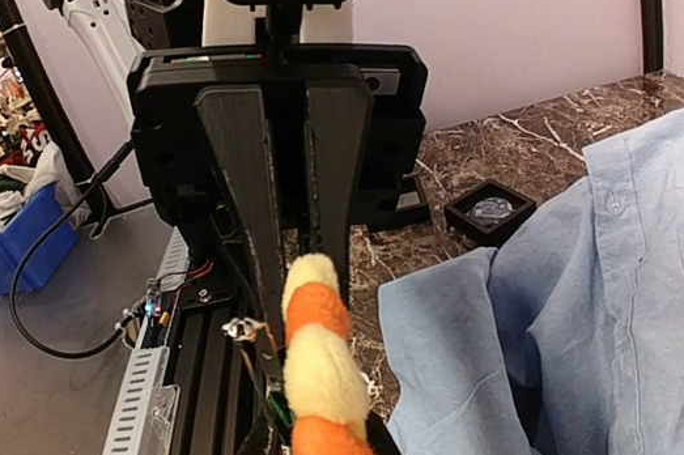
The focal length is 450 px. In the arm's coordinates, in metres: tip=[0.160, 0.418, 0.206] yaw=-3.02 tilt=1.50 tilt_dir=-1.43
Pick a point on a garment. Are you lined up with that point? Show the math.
Garment: at (611, 306)
Where the gripper would land if lowered straight down: (320, 431)
Offset right in the picture ≈ 0.135 m
Offset up in the picture ≈ 0.088 m
Picture right, in the arm's axes = (cos(yaw), sin(yaw)) = (cos(-3.02), sin(-3.02)) = (-0.993, -0.121)
Picture up, in the arm's axes = (-sin(yaw), cos(yaw)) = (0.121, -0.993)
Move = offset right × picture right + offset up × picture up = 0.135 × (-0.993, -0.121) + 0.088 × (0.121, -0.993) = (-0.123, -0.104) m
New position = tip + move = (0.160, 0.418) + (-0.123, -0.104) = (0.037, 0.314) m
Distance to move = √((-0.123)² + (-0.104)²) = 0.161 m
Lined up (within 0.02 m)? 0.161 ≥ 0.02, so no
